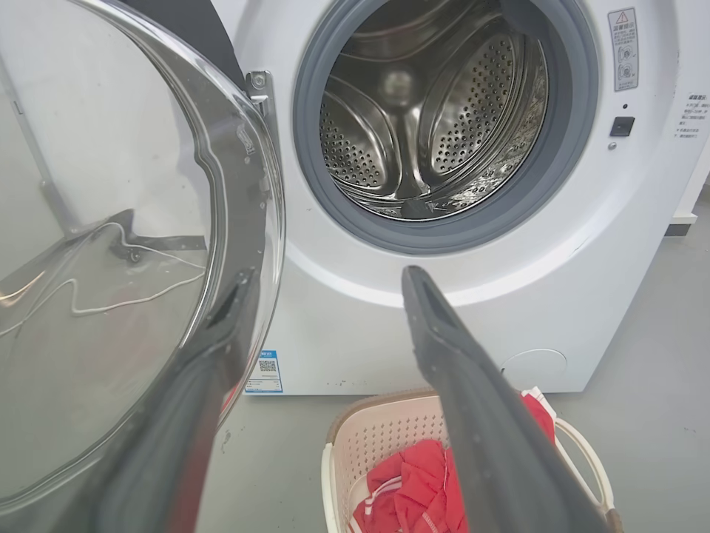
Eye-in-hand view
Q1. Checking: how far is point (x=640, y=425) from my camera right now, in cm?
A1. ~63.8 cm

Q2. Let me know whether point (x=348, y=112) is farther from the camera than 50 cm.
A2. Yes

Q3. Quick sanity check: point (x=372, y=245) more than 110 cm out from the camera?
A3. No

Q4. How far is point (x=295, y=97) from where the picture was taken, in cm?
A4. ~39.6 cm

